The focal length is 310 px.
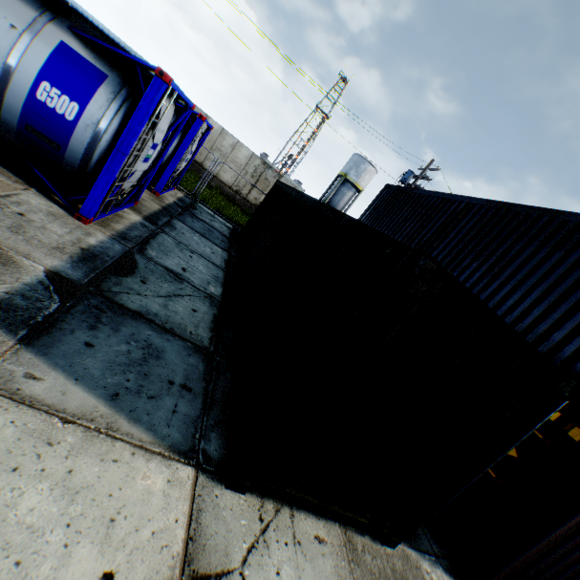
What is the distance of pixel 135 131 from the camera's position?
205 inches

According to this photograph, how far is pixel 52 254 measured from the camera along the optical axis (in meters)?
4.36

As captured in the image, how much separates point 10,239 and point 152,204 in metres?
5.57

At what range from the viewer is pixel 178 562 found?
2382mm

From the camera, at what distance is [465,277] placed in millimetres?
7653

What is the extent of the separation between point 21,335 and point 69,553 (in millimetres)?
2048

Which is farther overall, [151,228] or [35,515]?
[151,228]

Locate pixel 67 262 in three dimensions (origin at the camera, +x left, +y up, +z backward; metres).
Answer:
(3.25, 0.41, -4.44)

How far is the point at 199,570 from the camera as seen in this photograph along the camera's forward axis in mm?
2427

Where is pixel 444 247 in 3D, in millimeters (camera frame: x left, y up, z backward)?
(-4480, 1240, -8867)

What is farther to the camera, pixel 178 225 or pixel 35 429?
pixel 178 225

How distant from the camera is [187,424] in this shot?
11.5 ft

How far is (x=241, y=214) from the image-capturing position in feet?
58.4

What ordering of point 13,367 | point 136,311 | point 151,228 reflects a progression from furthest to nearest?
point 151,228
point 136,311
point 13,367

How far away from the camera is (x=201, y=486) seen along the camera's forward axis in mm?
2998

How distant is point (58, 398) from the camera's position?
2.79 meters

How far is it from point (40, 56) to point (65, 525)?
249 inches

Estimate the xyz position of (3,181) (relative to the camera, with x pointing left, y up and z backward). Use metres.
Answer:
(4.79, 1.83, -5.07)

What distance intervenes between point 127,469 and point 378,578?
306cm

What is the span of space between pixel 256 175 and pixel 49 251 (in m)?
18.7

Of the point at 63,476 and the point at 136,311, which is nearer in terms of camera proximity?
the point at 63,476

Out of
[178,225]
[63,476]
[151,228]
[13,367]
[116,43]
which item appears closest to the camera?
[63,476]

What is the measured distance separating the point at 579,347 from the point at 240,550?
19.0ft
